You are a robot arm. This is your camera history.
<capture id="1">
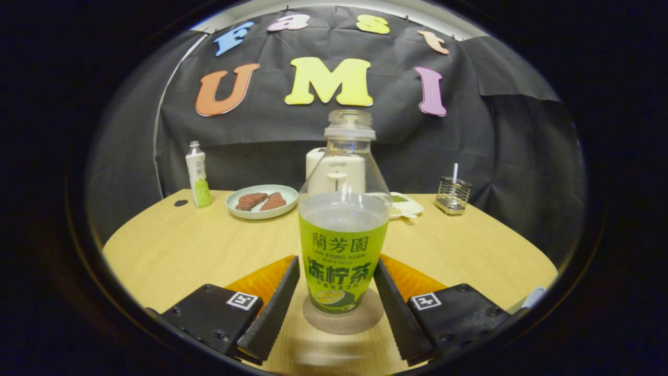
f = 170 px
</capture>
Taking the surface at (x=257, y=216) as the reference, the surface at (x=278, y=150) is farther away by 201 mm.
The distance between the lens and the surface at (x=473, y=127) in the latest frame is 549 mm.
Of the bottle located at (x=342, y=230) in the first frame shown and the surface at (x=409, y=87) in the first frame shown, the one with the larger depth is the surface at (x=409, y=87) in the first frame shown.
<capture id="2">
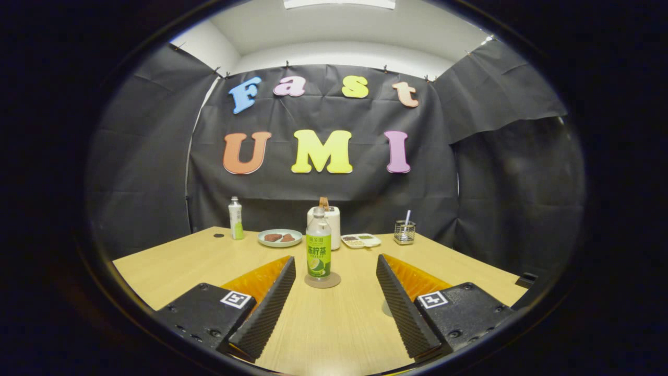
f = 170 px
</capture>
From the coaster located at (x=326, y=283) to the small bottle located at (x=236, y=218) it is 491 mm.
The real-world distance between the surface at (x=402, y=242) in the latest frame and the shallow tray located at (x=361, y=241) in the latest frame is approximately 171 mm.
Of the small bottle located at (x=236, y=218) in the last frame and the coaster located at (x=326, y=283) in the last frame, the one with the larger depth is the small bottle.
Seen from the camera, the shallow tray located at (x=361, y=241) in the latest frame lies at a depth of 649 mm.
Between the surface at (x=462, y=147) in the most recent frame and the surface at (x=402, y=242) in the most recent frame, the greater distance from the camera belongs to the surface at (x=462, y=147) in the most recent frame.
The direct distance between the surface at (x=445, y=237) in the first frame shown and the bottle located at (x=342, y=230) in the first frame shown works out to 317 mm.
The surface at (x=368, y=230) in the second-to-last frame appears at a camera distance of 95 mm.
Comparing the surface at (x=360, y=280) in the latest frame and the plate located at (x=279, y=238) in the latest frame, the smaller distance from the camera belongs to the surface at (x=360, y=280) in the latest frame.
